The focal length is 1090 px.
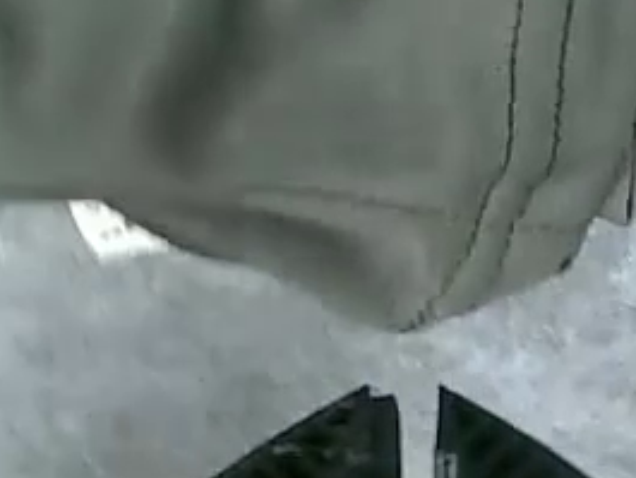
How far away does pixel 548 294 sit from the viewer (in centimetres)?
19.7

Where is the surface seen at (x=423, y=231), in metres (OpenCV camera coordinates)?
(0.017, -0.001, 0.180)

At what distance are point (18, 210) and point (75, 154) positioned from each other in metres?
0.023

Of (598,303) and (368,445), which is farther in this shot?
(598,303)

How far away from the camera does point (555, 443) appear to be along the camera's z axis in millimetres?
214

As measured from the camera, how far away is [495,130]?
0.169 m

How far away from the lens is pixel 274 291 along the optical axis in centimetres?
20.3

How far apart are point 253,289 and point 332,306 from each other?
15 mm

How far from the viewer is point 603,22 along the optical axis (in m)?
0.163

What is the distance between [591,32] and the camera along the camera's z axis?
0.535 ft

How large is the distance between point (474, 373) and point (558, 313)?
0.021m

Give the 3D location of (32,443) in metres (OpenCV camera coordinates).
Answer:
(-0.057, 0.041, 0.227)

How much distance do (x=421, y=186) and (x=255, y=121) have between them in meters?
0.028

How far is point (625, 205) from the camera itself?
0.185m

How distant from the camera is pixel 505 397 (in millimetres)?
209

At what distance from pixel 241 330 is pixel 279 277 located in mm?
15

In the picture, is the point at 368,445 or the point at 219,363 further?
the point at 219,363

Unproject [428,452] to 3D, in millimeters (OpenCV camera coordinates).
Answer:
(22, 44, 220)

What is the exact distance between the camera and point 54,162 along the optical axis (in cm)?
18.7

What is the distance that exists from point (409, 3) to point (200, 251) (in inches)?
2.45
